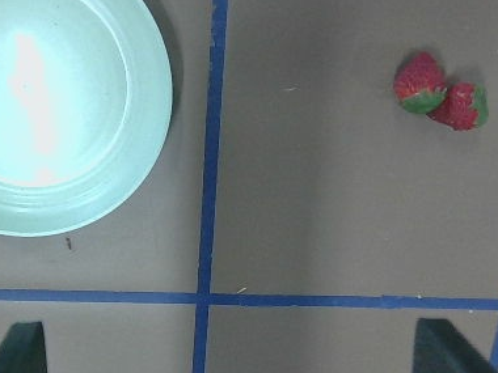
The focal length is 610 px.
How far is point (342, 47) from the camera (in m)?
0.407
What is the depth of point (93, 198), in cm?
42.0
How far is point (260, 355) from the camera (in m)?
0.489
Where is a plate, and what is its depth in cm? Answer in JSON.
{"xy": [15, 71], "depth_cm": 40.1}
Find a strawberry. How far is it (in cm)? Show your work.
Position in the image: (420, 88)
Opposite edges: (399, 103), (440, 68)
Size in pixels = √((440 - 399)² + (103 - 68)²) = 54 px
Physical size ≈ 3.3 cm
Depth = focal length × physical size / size in pixels = 610 × 3.3 / 54 = 37.3 cm
